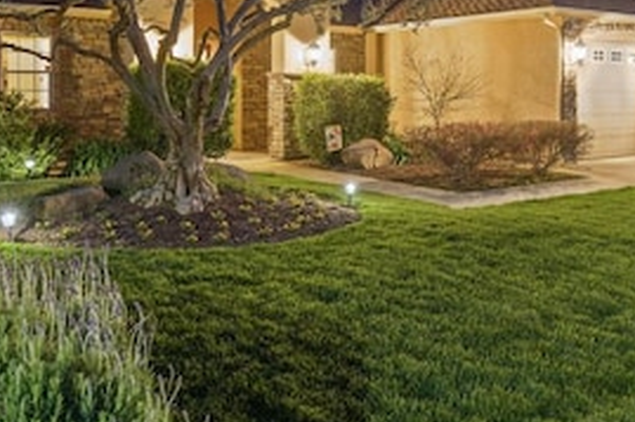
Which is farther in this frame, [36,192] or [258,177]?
[258,177]

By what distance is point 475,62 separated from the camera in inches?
642

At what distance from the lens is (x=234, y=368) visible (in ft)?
14.7

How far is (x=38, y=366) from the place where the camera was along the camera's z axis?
284 centimetres

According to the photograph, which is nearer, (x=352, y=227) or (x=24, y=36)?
(x=352, y=227)

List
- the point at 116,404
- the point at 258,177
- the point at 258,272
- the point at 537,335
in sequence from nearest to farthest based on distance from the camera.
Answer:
the point at 116,404 < the point at 537,335 < the point at 258,272 < the point at 258,177

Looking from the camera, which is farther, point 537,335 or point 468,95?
point 468,95

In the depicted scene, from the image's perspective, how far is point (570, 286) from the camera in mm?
6047

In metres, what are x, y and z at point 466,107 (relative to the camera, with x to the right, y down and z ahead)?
(3.37, -2.34, 16.62)

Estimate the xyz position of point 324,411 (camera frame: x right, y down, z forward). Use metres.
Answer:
(0.06, 0.98, 3.99)

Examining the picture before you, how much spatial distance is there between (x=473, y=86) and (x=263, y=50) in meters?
4.94

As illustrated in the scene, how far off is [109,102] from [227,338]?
10.9m

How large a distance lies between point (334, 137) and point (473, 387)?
33.9 feet

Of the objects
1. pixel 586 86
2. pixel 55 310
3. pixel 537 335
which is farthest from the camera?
pixel 586 86

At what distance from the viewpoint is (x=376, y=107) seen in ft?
49.0

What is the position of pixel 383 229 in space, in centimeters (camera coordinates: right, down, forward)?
(73, 18, 819)

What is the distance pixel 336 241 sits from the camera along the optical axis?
766 cm

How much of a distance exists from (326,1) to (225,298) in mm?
4987

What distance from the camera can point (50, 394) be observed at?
8.97 ft

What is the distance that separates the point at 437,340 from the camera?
4.97m

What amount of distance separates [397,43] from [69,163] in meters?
7.96

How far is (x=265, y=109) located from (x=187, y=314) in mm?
12595

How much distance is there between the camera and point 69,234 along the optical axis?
8.27 meters
